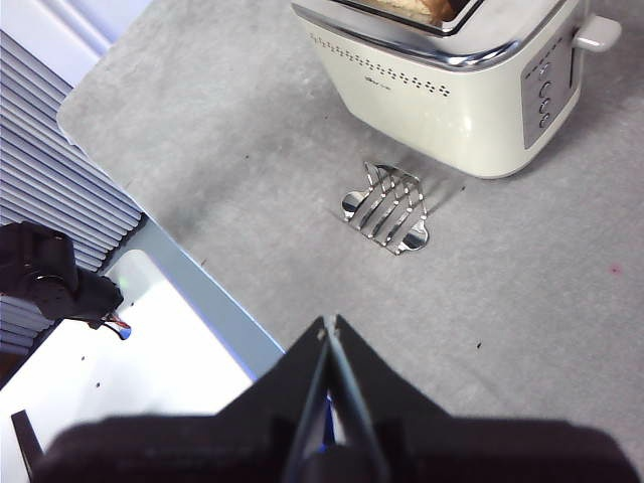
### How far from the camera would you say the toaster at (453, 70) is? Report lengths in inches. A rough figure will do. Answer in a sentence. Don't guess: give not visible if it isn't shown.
In this image, the depth of the toaster at (453, 70) is roughly 13 in.

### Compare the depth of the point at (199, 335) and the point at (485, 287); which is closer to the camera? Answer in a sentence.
In this photo, of the point at (199, 335) and the point at (485, 287), the one closer to the camera is the point at (485, 287).

